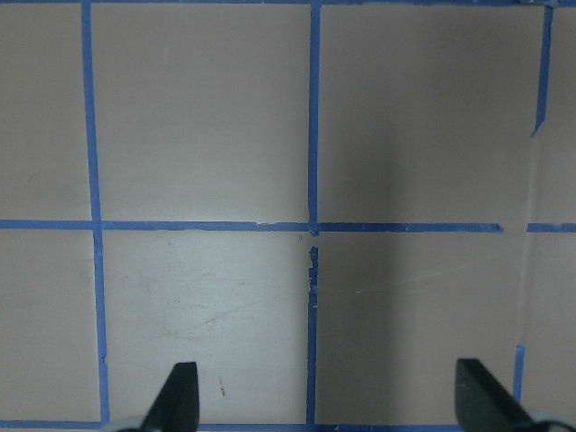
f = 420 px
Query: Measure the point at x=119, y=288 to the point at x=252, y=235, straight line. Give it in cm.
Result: 16.2 cm
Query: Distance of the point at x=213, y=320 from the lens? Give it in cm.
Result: 48.2 cm
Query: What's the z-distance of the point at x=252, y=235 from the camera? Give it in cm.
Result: 47.0 cm
